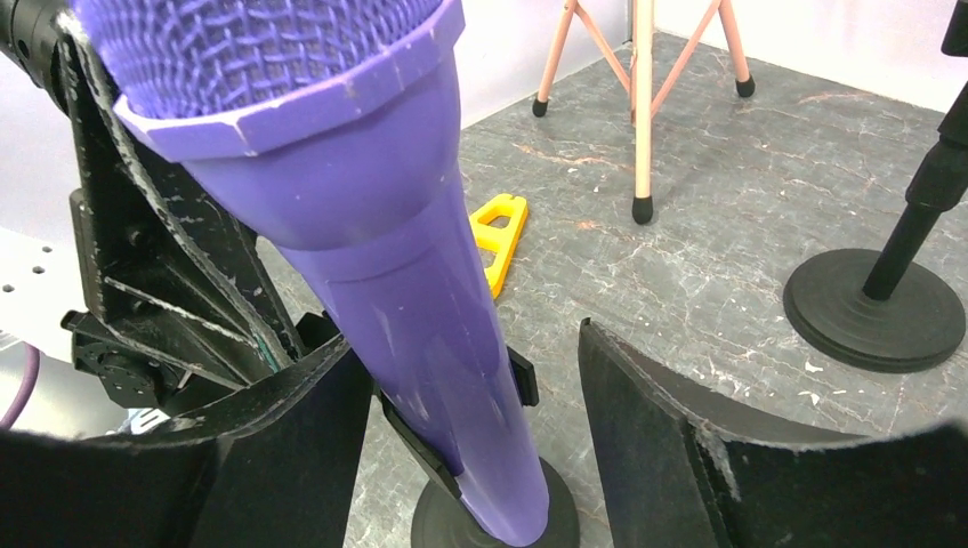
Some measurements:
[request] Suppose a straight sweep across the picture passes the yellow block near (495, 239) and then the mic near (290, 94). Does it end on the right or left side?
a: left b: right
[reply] a
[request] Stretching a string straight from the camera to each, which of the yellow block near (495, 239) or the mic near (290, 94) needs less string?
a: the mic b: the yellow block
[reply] a
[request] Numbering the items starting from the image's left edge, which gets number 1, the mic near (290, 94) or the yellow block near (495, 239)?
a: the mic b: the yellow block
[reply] a
